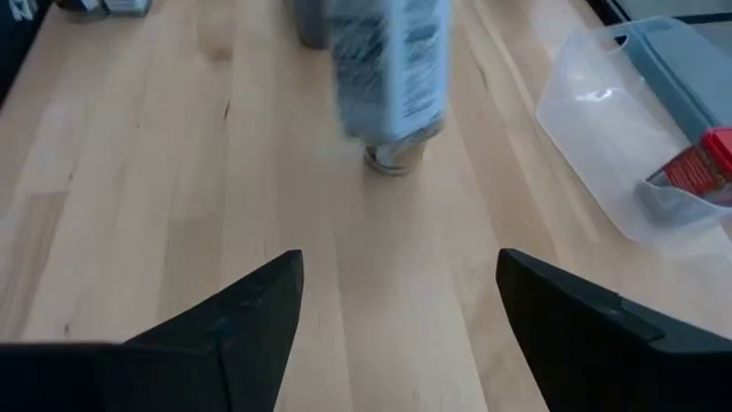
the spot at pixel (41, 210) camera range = 13.0 inches
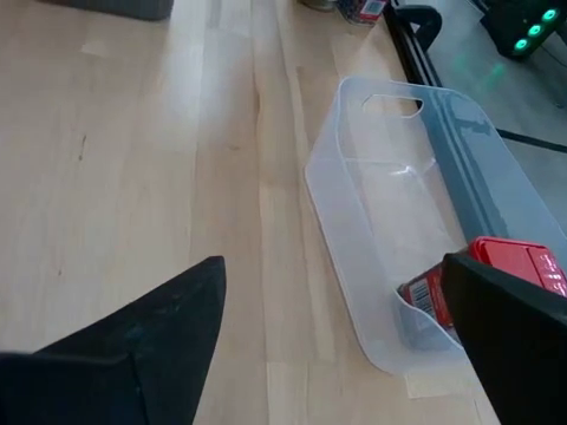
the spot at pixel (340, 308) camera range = 10.3 inches
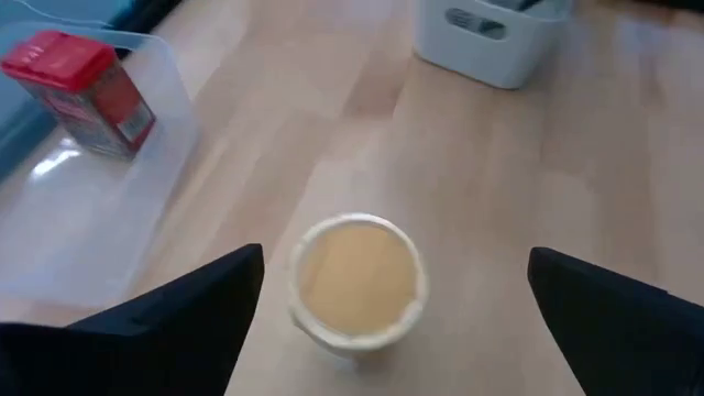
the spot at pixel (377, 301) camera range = 5.7 inches
